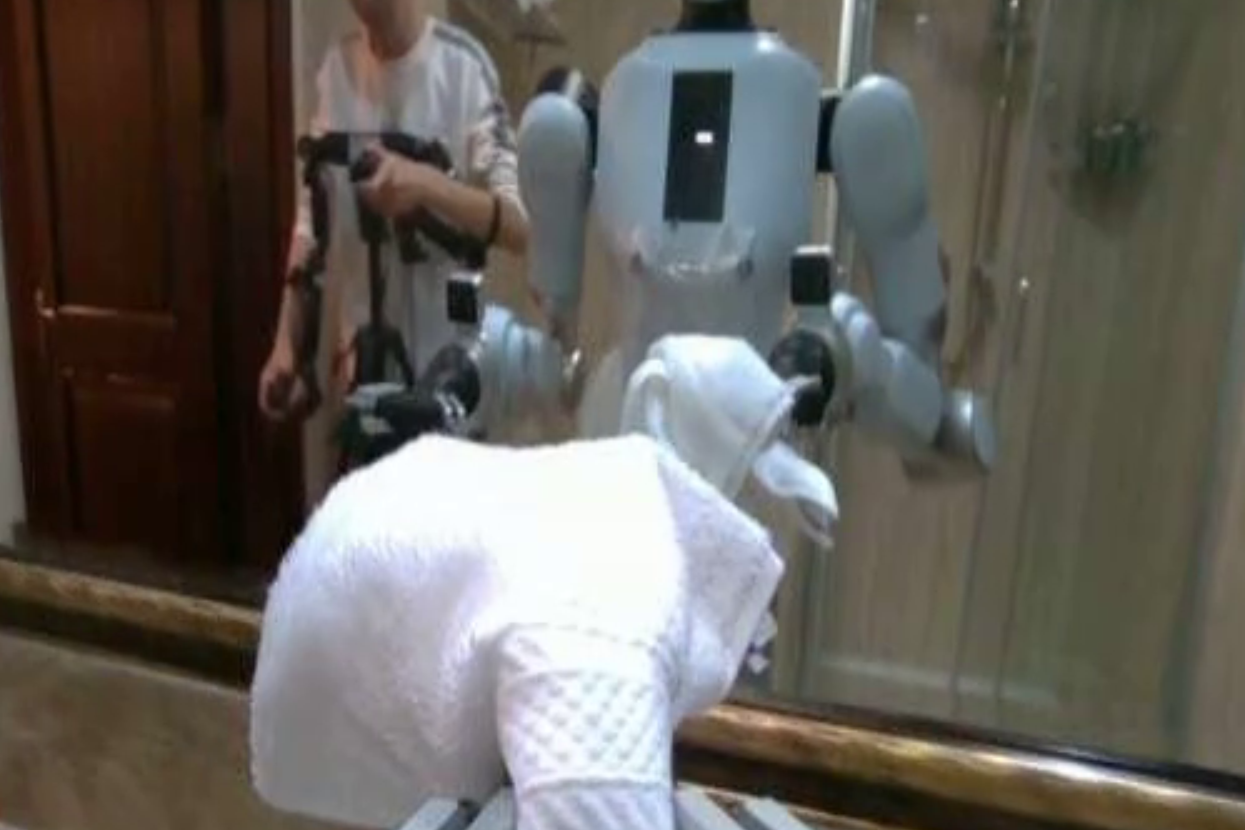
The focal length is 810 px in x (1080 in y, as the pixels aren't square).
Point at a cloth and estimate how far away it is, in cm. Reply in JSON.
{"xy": [513, 628], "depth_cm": 17.9}
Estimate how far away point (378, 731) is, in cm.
20.0
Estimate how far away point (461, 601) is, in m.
0.19
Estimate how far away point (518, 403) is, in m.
1.00
